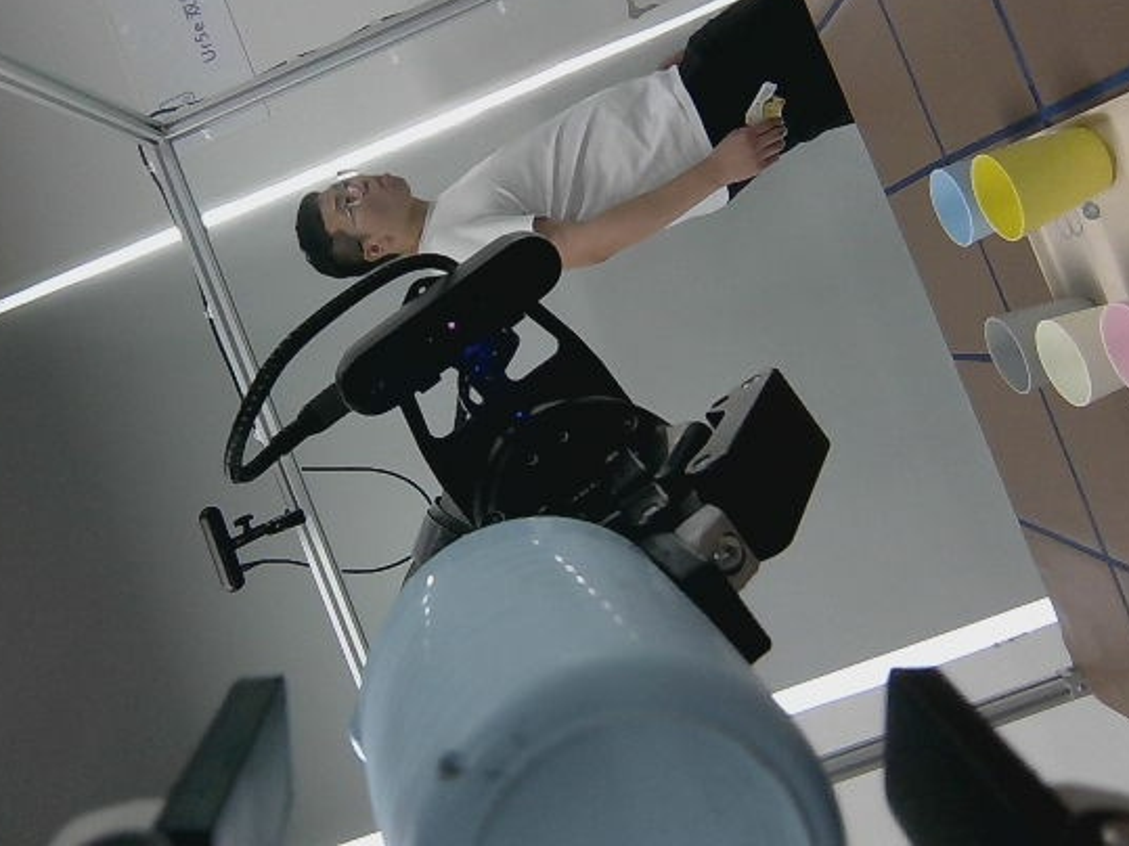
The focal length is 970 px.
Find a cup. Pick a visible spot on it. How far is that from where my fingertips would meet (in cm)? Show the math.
Where the fingertips would meet: at (580, 694), depth ≈ 16.0 cm
Cup: at (1033, 181), depth ≈ 76.5 cm
Forward = object depth − fingertip depth = 76.5 − 16.0 = 60.5 cm
Right of the fingertips ≈ 40.1 cm
Down from the fingertips ≈ -18.6 cm
Straight-line distance = √(forward² + right² + down²) = √(60.5² + 40.1² + (-18.6)²) = 74.9 cm
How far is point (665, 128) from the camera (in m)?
1.804
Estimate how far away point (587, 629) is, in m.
0.135
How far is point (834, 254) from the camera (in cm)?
240.4
